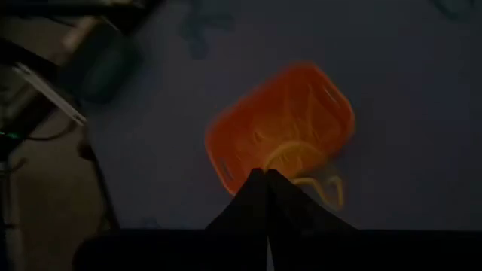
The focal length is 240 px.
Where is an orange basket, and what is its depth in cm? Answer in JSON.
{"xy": [287, 127], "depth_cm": 30.3}
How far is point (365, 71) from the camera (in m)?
0.303
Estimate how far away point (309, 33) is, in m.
0.350
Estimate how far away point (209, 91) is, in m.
0.393
